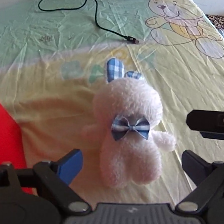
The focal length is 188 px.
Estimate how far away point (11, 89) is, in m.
0.267
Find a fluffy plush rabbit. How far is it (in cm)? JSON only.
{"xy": [131, 135], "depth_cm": 19.5}
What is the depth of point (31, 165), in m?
0.211
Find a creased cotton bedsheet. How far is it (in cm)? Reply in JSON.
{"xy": [191, 80], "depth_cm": 30.5}
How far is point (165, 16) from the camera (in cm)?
40.1
